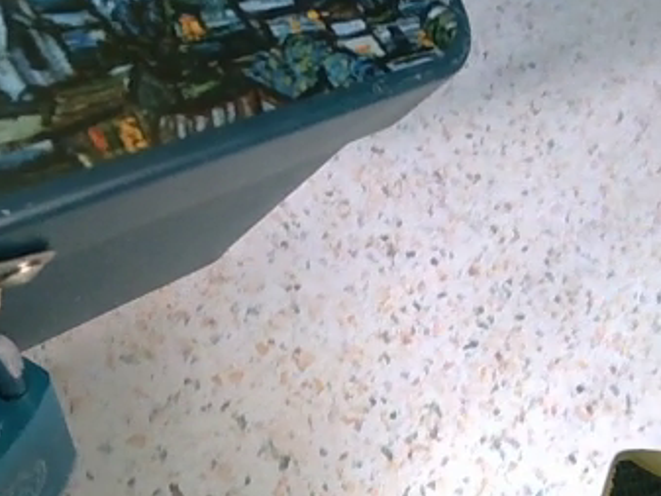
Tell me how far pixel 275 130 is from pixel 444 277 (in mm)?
126

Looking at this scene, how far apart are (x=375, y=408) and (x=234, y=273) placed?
0.140 ft

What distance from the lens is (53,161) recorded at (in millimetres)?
67

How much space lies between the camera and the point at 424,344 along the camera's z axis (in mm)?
188

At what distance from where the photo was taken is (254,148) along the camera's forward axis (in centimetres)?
8.1

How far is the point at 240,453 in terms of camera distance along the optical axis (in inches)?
5.78

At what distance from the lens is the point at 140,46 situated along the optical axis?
0.076 meters

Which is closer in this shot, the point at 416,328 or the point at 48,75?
the point at 48,75

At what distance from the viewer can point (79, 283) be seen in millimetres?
107

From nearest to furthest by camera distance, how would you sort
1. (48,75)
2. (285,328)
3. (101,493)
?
(48,75) → (101,493) → (285,328)

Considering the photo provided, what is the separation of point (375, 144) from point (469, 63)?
0.213ft

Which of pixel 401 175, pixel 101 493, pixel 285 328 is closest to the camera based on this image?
pixel 101 493

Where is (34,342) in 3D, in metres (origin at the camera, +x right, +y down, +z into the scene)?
(-0.050, 0.016, 0.126)

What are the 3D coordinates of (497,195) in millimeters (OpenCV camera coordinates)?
(48, -16, 231)

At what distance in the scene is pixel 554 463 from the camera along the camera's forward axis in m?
0.196

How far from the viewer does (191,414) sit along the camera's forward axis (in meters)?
0.144

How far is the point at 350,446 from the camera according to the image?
0.534 ft

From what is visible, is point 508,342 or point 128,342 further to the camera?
point 508,342

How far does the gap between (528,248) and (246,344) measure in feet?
0.340

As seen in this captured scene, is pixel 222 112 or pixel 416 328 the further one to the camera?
pixel 416 328

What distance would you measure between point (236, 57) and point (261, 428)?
0.089 metres

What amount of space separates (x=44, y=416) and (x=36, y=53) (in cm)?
4.9

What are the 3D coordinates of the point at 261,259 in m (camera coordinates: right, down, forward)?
(-0.016, 0.003, 0.170)
